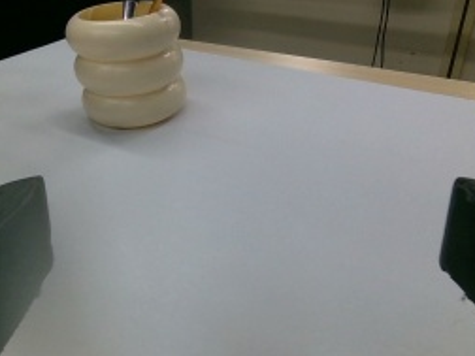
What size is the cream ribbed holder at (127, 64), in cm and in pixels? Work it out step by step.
Physical size: about 9.6 cm
Edges: (74, 69), (182, 60)
Size in the image = sqrt((182 - 74)^2 + (69 - 60)^2) = 108 px
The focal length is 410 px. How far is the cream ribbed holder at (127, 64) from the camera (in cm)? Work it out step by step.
Distance from the camera = focal length * physical size / size in the image = 410 * 9.6 / 108 = 36.4 cm
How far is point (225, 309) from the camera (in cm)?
20.7
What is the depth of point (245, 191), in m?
0.29
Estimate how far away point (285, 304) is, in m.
0.21
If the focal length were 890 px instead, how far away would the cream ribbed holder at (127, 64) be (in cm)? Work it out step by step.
Distance from the camera = focal length * physical size / size in the image = 890 * 9.6 / 108 = 79.1 cm
